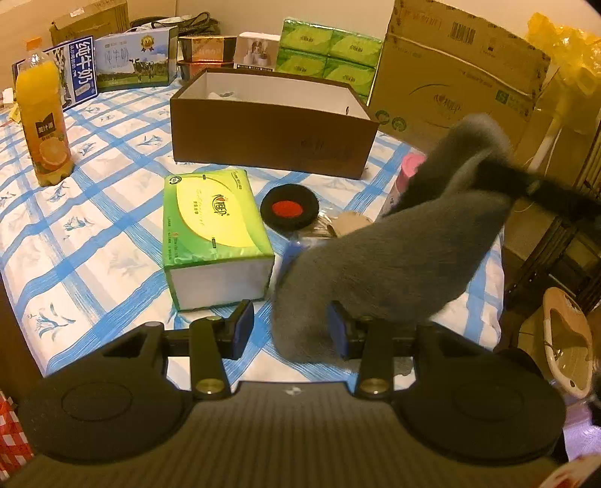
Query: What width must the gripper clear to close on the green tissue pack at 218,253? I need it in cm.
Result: Probably around 9.5 centimeters.
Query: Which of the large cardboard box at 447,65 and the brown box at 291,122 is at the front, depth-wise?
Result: Pretty sure it's the brown box.
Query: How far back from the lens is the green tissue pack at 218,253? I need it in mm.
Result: Close to 230 millimeters.
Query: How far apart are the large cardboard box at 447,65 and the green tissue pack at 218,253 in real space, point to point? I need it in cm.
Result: It's about 64.1 centimeters.
